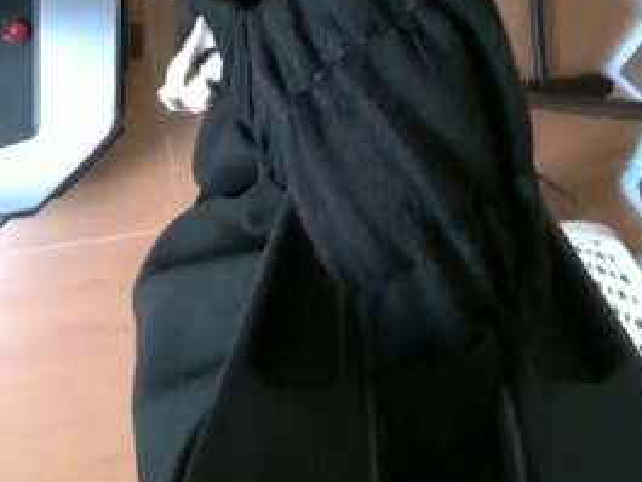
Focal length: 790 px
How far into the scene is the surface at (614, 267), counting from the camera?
1044 millimetres
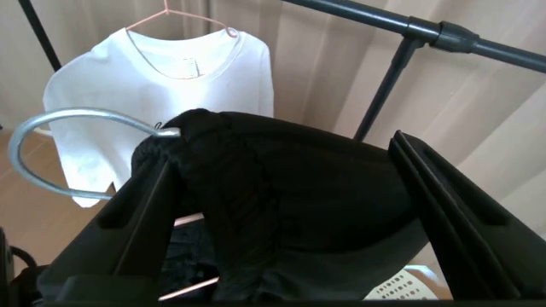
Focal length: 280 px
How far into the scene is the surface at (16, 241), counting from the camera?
1193 millimetres
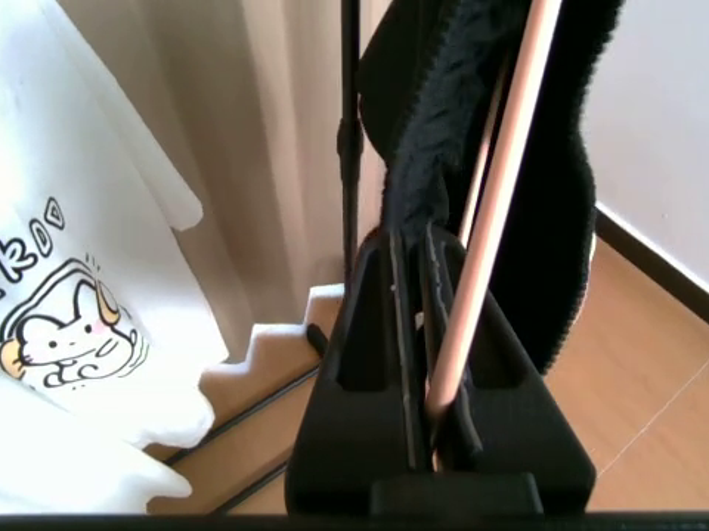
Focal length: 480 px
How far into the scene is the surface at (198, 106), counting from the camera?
775 millimetres
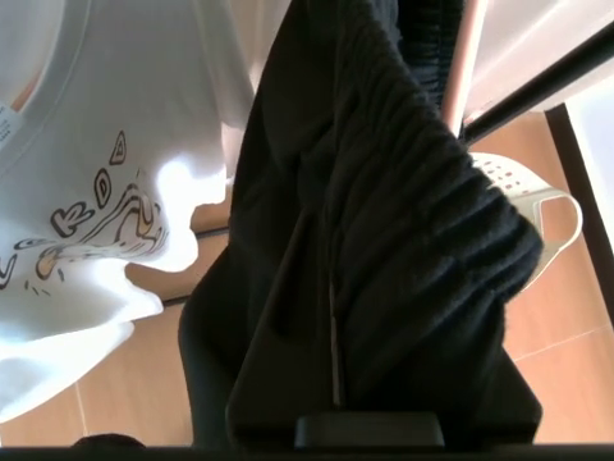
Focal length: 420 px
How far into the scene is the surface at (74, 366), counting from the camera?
575 millimetres
